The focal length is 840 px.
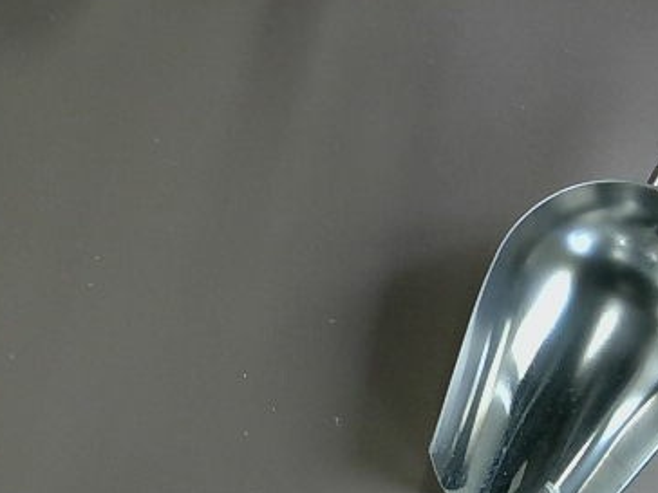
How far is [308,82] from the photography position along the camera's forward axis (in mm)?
385

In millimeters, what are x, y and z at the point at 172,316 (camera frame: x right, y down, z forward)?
(-67, 30, 361)

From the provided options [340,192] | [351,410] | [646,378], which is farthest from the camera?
[340,192]

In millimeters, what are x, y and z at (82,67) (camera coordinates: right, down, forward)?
(-111, -80, 392)

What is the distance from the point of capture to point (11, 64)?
0.394 meters

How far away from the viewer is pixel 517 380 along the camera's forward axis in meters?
0.330

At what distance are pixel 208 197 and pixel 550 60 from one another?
0.166m

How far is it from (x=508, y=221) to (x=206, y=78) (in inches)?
5.90

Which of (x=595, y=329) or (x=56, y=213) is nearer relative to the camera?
(x=595, y=329)

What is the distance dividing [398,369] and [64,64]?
20.4 centimetres

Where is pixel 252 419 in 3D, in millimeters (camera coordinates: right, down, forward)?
(-32, 73, 348)

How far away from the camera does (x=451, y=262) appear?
361 millimetres

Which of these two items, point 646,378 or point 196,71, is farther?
point 196,71

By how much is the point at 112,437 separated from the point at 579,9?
282 millimetres

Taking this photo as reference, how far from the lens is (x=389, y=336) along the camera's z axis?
354 millimetres

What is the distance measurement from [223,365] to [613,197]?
17.3 cm

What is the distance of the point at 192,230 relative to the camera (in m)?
0.370

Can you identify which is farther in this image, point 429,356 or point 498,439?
point 429,356

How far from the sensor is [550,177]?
1.210 feet

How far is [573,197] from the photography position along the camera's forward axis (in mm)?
320

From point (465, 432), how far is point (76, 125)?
8.56 inches

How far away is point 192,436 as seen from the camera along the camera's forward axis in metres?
0.348

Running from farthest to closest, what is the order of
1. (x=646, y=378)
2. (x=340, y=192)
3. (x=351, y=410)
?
(x=340, y=192) → (x=351, y=410) → (x=646, y=378)
